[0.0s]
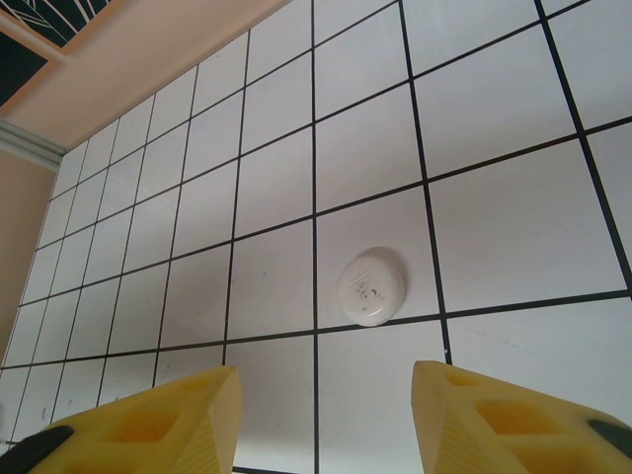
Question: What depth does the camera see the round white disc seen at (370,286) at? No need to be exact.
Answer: 10 in

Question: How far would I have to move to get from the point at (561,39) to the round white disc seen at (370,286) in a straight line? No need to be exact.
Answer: 8 in

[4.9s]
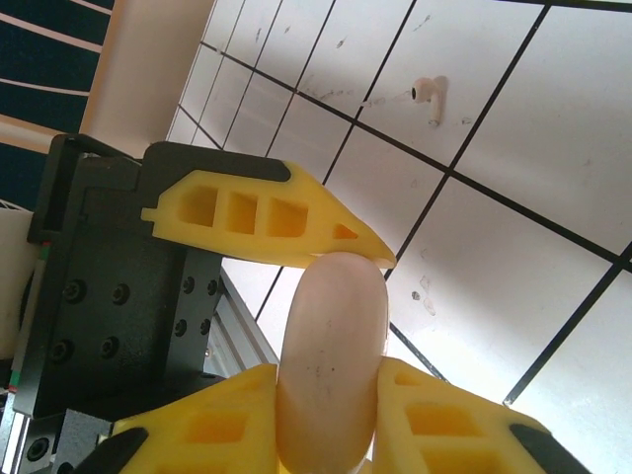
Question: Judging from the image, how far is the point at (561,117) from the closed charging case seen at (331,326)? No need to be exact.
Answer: 7 in

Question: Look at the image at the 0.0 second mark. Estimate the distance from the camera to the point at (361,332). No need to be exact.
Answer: 11 in

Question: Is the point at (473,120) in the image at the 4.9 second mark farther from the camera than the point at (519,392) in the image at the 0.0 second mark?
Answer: yes

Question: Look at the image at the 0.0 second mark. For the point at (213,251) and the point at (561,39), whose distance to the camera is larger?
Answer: the point at (213,251)

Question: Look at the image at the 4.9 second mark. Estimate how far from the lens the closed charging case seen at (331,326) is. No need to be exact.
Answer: 3 in

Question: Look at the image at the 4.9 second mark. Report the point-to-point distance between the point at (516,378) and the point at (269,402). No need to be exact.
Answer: 6 in

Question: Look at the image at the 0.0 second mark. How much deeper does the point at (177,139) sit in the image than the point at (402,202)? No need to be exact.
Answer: 9 in

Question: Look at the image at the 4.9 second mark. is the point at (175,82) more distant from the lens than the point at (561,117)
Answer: yes

